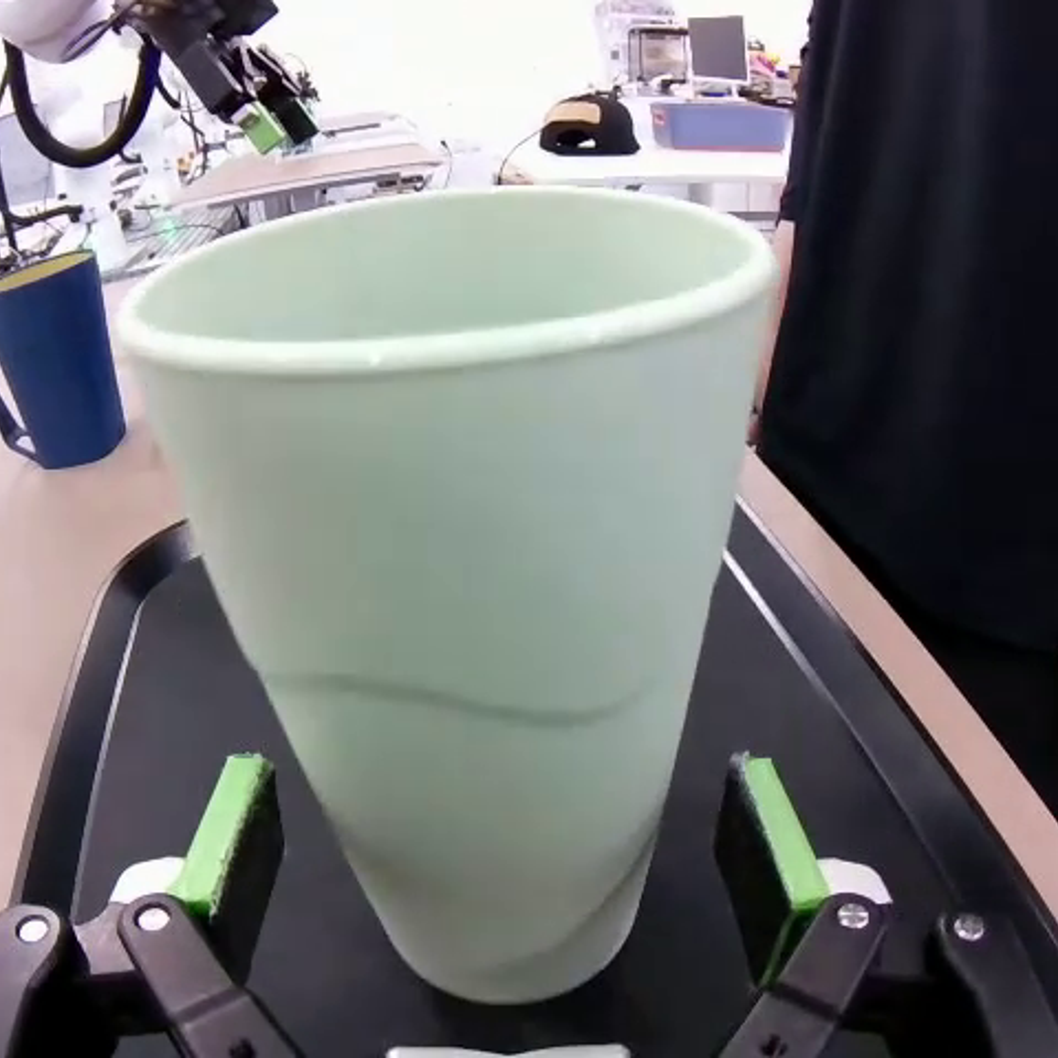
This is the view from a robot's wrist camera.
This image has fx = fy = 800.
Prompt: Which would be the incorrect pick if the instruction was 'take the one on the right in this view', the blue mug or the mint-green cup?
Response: The blue mug

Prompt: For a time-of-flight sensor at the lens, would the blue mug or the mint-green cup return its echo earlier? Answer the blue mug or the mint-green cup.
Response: The mint-green cup

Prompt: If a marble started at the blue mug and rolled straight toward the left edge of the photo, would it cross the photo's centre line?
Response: No

